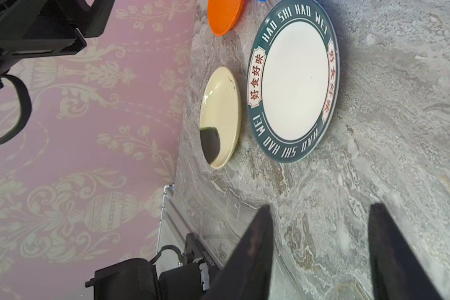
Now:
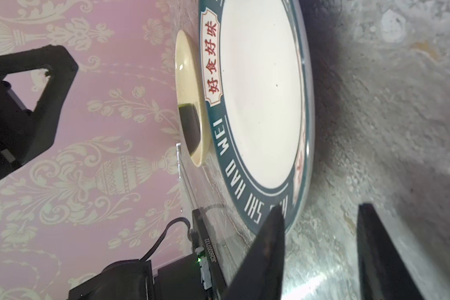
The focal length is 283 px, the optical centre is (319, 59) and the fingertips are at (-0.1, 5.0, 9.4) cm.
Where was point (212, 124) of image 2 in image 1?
[251, 119]
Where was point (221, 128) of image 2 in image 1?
[259, 120]
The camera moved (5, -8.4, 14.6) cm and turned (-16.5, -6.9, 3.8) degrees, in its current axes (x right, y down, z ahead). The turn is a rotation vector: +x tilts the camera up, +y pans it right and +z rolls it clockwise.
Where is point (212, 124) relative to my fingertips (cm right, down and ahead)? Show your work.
Match in image 1: (251, 119)
Lens distortion: small
With the camera's turn undone = (251, 119) rotated by (16.5, 6.9, -3.8) degrees = (289, 39)
Disparity in y = 39 - 124 = -85 px
Pixels from centre = 39 - 59 = -20 px
Depth = (focal length * move down - pixels from centre * move ahead) / disparity = (283 * (-8.4) - (-20) * 14.6) / (-85) = (-2377.2 - (-292)) / (-85) = -2085.2 / (-85) = 24.5 cm
Right of the camera ≈ -9.3 cm
Down from the camera ≈ 5.3 cm
Offset = (right, down, depth) - fingertips = (-9.3, 5.3, 24.5) - (-0.1, 5.0, 9.4) = (-9.2, 0.3, 15.1) cm
Between the fingers? no
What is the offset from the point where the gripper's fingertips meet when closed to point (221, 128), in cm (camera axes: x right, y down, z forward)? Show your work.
Match in image 1: (259, 120)
Lens distortion: small
With the camera's turn undone = (259, 120) rotated by (16.5, 6.9, -3.8) degrees = (296, 40)
Disparity in y = 40 - 128 = -88 px
Pixels from centre = 40 - 59 = -19 px
Depth = (focal length * move down - pixels from centre * move ahead) / disparity = (283 * (-8.4) - (-19) * 14.6) / (-88) = (-2377.2 - (-277.4)) / (-88) = -2099.8 / (-88) = 23.9 cm
Right of the camera ≈ -8.3 cm
Down from the camera ≈ 5.5 cm
Offset = (right, down, depth) - fingertips = (-8.3, 5.5, 23.9) - (-0.1, 5.0, 9.4) = (-8.2, 0.5, 14.5) cm
Between the fingers? no
